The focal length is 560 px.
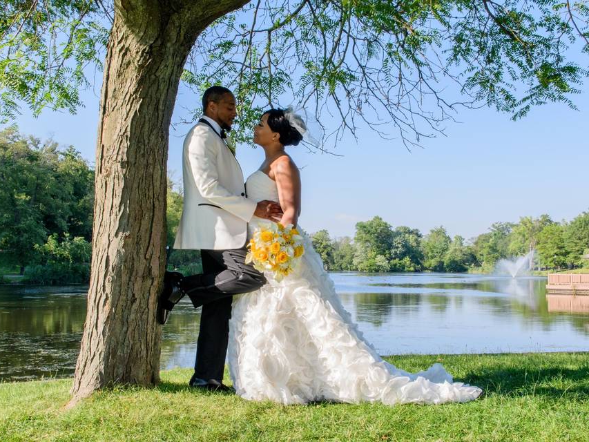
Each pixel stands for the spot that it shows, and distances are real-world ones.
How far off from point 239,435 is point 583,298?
33739mm

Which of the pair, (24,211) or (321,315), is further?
(24,211)

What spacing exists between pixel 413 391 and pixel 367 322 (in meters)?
15.6

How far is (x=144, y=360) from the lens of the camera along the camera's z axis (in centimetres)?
373

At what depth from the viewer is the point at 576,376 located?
4.53 meters

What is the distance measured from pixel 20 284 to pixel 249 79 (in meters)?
33.3

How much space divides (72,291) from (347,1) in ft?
96.7

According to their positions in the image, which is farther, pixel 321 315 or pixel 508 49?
pixel 508 49

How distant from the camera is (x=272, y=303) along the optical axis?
3791mm

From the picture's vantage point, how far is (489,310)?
79.7ft

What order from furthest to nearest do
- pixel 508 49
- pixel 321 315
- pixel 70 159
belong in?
pixel 70 159
pixel 508 49
pixel 321 315

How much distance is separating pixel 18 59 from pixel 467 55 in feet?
17.8

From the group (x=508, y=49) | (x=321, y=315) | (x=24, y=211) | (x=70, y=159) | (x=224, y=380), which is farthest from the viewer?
(x=70, y=159)

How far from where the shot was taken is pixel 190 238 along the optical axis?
3928mm

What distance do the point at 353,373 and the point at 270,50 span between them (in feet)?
16.8

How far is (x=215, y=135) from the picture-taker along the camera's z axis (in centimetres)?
394

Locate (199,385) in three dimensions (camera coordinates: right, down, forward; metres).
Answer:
(-0.67, 1.17, 3.99)

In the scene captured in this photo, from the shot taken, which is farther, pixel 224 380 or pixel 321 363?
pixel 224 380

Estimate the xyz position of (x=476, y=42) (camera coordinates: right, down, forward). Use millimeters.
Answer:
(2387, -2346, 7361)

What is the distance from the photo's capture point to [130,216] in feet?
12.0

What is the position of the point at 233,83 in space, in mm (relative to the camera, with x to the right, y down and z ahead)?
(-815, -1827, 7468)

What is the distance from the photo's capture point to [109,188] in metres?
3.66

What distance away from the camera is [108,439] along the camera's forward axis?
9.61 feet
